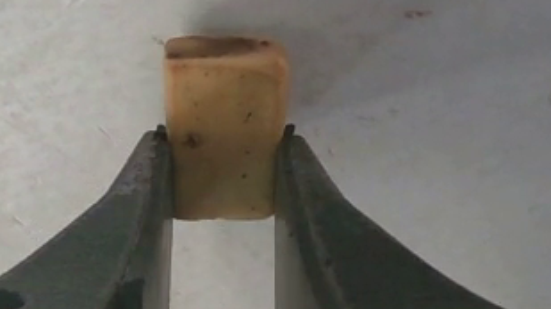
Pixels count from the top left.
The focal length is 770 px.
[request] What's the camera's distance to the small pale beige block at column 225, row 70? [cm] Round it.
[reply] 13 cm
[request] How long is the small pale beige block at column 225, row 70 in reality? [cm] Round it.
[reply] 3 cm
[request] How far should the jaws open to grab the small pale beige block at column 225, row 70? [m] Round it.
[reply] 0.02 m
